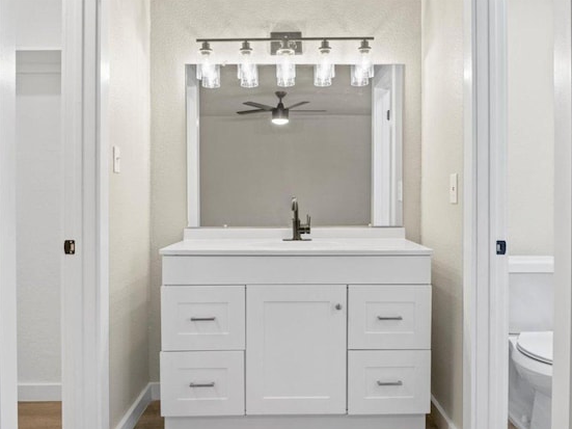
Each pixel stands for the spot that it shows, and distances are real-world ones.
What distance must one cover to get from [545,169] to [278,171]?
4.50 ft

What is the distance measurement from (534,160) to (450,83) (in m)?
0.75

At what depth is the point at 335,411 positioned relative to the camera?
2.05 metres

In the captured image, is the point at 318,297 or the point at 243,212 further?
the point at 243,212

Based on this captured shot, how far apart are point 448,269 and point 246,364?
3.12 feet

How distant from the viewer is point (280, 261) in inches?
81.0

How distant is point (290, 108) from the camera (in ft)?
8.65

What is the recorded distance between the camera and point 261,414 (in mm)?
2062

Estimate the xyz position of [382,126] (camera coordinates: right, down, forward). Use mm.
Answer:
(512, -468, 2625)

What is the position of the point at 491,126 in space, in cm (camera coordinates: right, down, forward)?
(76, -32, 181)

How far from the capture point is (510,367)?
229 centimetres

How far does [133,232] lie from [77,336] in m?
0.62

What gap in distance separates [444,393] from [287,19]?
201 centimetres

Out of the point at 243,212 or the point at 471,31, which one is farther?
the point at 243,212

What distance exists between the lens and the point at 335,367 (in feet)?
6.71

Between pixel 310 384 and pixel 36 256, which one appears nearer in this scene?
pixel 310 384

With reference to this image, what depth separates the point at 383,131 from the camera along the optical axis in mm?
2625

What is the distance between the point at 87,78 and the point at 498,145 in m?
1.54

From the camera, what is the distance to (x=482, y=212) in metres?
1.82

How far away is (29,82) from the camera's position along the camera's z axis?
2.64 meters

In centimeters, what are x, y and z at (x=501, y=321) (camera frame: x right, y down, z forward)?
(79, 39, 180)
